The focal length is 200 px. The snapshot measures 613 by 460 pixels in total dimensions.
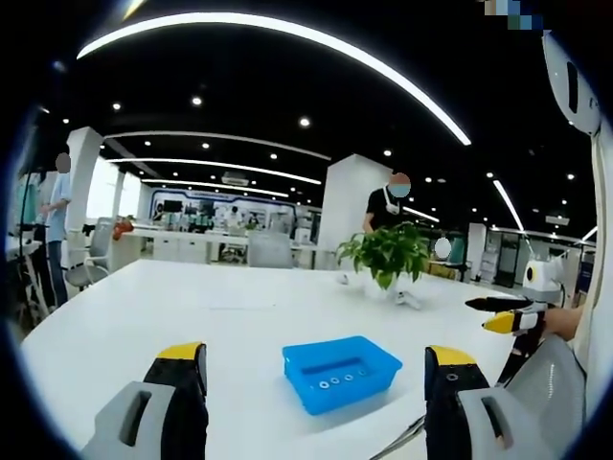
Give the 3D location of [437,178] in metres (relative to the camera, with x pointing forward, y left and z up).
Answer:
(3.447, -2.453, 1.456)

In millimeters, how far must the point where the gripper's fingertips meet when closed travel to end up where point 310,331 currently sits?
387

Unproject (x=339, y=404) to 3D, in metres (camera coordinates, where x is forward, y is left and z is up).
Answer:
(0.223, -0.031, -0.218)

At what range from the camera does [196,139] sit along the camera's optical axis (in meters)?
3.058

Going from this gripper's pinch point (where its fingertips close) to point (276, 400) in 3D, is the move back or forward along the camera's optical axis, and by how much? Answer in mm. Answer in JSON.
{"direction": "forward", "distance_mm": 114}

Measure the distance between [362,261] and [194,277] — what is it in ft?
2.275

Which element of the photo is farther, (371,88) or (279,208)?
(279,208)

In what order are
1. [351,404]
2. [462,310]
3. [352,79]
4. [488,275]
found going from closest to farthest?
[351,404] < [462,310] < [352,79] < [488,275]

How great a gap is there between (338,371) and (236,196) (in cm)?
528.7

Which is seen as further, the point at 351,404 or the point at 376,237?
the point at 376,237

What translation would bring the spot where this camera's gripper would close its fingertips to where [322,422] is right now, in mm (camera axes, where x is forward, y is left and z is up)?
(81, -3, -169)

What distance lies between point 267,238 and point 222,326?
57.23 inches

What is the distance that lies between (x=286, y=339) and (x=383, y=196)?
1.591 metres

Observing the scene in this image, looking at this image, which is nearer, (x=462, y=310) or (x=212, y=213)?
(x=462, y=310)

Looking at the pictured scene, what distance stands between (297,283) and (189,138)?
13.019ft

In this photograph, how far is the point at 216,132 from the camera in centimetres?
279.5

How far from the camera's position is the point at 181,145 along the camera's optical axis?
314.4cm

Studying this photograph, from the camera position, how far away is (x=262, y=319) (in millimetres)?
497

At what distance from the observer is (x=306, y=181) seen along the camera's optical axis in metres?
5.167

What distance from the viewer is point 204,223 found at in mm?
4522

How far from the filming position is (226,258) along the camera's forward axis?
4.135 m

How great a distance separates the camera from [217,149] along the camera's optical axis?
358.9cm

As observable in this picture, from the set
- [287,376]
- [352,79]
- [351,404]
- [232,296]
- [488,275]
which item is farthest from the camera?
[488,275]

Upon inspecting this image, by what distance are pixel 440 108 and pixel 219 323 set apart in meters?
2.134

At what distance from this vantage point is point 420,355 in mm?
378

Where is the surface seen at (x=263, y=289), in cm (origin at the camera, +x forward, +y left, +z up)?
(74.5, 20.4, -15.3)

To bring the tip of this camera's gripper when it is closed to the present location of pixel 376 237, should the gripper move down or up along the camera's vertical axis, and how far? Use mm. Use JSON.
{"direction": "up", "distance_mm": 108}
